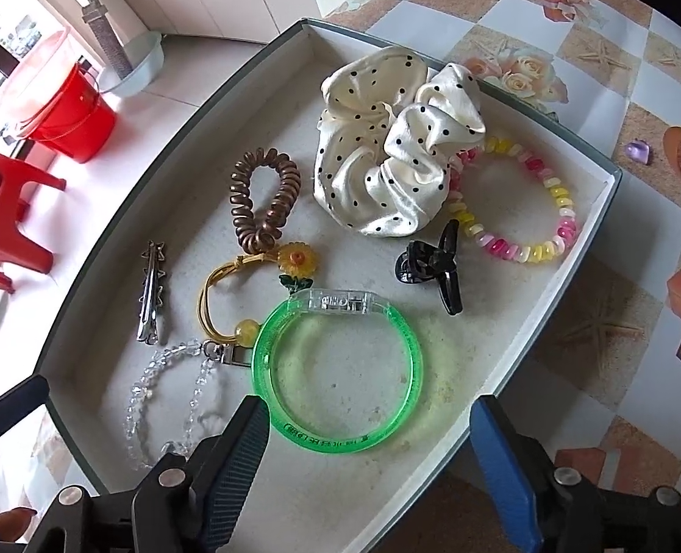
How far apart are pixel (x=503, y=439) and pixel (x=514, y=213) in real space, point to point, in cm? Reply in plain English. Between pixel (x=503, y=439) and pixel (x=514, y=213), the distance is 12.8 cm.
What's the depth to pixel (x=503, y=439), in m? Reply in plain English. The range from the camera to pixel (x=503, y=439) is 0.081 m.
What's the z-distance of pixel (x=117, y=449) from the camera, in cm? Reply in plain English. Pixel (x=117, y=449) appears at a camera distance of 18.5 cm.
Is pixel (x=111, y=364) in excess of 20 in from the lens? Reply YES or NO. NO
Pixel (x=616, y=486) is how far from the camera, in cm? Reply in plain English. From where the picture was taken, pixel (x=616, y=486) is about 12.7 cm away.
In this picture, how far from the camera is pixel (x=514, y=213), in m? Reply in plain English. The camera is separated from pixel (x=514, y=213) by 0.174 m.
